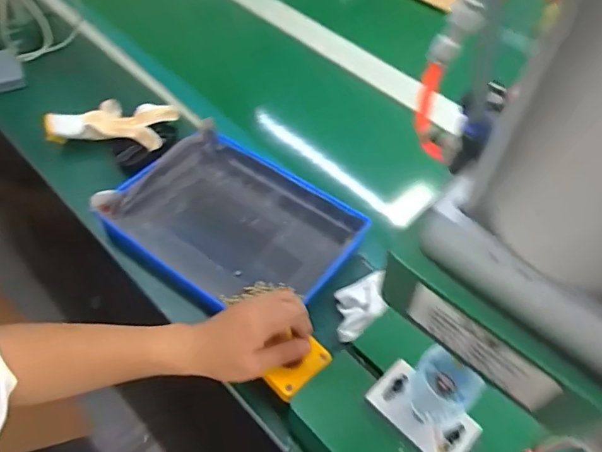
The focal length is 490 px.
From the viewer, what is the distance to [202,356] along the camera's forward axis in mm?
497

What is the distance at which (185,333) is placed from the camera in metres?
0.512

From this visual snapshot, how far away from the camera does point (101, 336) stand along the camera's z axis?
0.518 m

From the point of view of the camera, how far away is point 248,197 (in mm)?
740

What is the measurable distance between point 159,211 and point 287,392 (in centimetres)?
34.6

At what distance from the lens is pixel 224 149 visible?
0.785 metres

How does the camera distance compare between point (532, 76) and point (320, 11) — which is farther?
point (320, 11)

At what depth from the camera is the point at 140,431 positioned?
4.068 feet

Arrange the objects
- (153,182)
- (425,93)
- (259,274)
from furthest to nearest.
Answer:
1. (153,182)
2. (259,274)
3. (425,93)

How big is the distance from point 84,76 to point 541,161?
3.040ft

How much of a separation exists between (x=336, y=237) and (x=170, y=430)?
0.946m

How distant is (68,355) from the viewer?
0.493m

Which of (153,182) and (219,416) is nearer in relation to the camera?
(153,182)

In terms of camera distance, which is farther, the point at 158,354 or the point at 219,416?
the point at 219,416

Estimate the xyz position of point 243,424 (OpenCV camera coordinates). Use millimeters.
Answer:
(-157, 545, 1344)

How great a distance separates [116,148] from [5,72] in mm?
297

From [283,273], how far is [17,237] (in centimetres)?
129.2

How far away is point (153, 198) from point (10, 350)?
31.2 centimetres

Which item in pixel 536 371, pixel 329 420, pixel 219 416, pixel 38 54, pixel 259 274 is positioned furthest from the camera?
pixel 219 416

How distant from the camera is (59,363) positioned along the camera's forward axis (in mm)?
493

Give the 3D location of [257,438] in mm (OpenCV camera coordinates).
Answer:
(-119, 578, 1332)

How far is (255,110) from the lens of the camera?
2.324 m

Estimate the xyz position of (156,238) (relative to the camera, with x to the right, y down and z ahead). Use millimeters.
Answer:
(-207, 18, 699)
